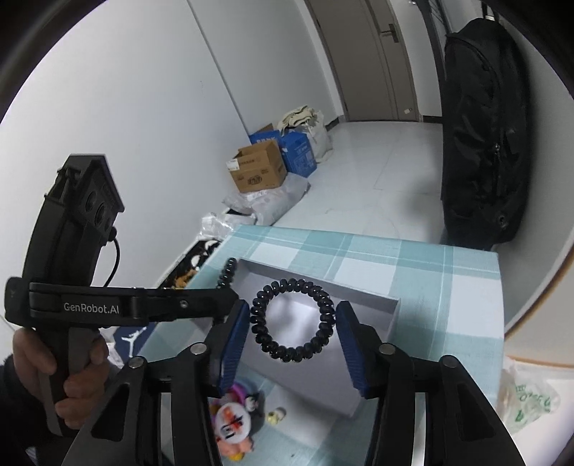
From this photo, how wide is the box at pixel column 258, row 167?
29.2 cm
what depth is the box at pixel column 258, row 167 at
108.5 cm
